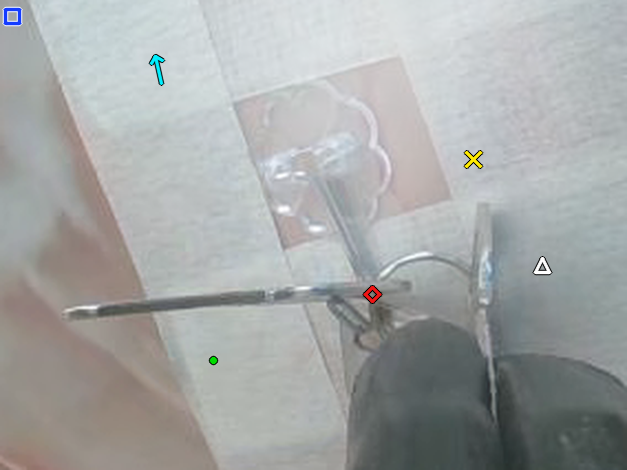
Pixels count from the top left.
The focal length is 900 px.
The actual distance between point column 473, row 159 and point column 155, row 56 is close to 5.7 cm.
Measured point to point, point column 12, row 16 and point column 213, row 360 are 6.9 cm apart.
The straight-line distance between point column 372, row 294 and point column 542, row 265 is 2.9 cm.
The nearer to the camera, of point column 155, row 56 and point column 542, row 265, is point column 542, row 265.
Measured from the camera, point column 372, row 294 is 14.4 cm away.
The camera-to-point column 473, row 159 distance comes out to 12.8 cm.
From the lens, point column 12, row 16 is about 16.6 cm away.
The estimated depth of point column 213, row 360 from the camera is 16.9 cm.
